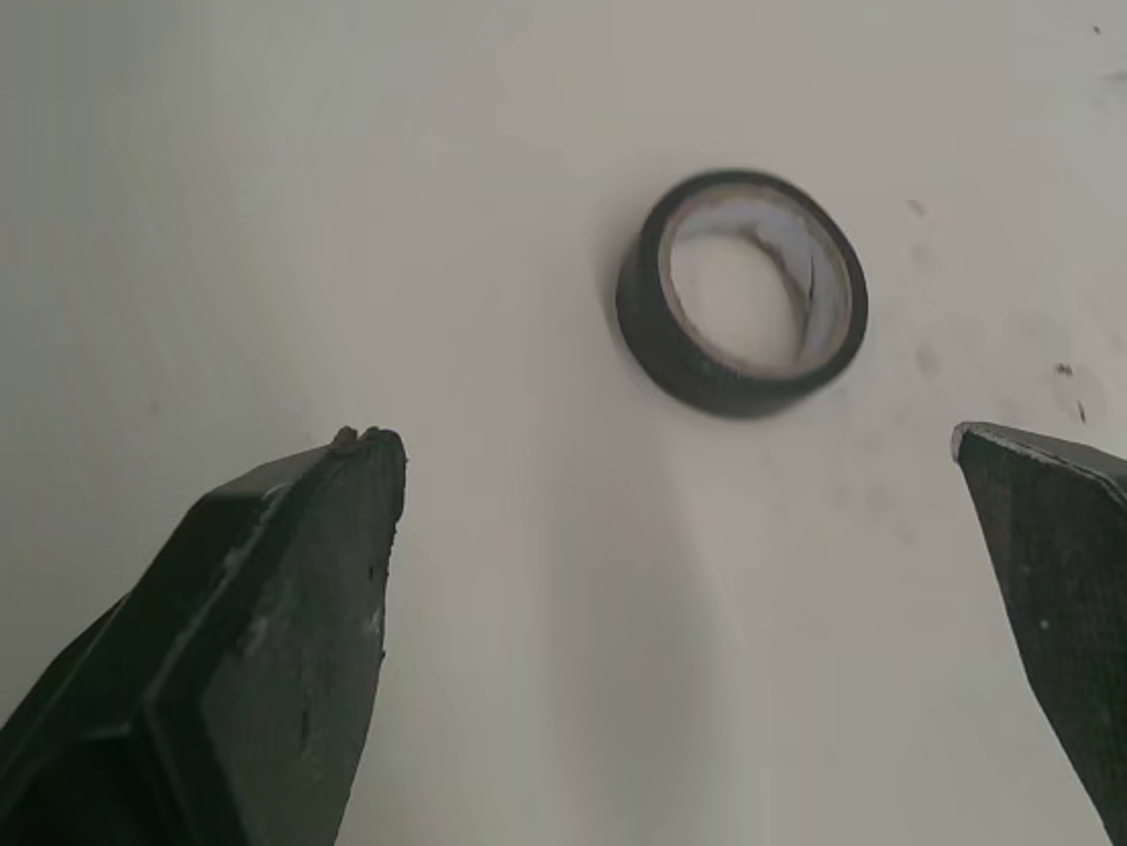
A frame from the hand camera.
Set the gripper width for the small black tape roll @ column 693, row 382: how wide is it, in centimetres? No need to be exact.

approximately 5 centimetres

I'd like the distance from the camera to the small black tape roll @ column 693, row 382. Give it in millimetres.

approximately 149 millimetres

